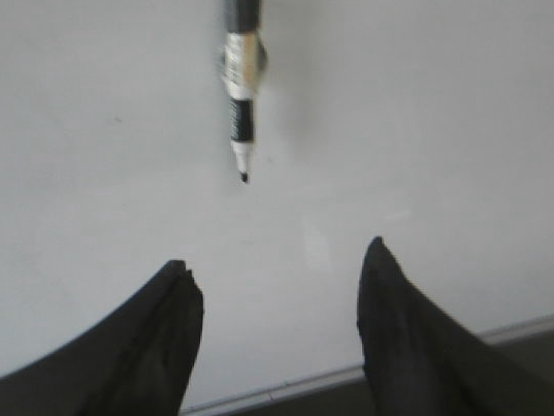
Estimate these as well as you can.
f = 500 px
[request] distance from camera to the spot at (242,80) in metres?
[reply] roughly 0.295 meters
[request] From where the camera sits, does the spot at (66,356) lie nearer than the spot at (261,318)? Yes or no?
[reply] yes
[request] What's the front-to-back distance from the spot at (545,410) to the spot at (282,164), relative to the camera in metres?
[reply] roughly 0.285 meters
